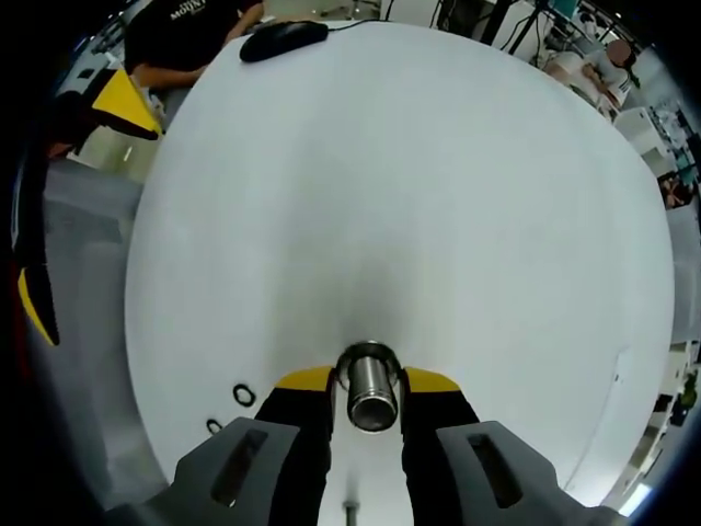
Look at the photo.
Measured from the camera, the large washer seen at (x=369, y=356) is 4.8 in away.
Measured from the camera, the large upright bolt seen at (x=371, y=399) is 3.0 in away.
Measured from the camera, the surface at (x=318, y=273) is 5.7 in away.
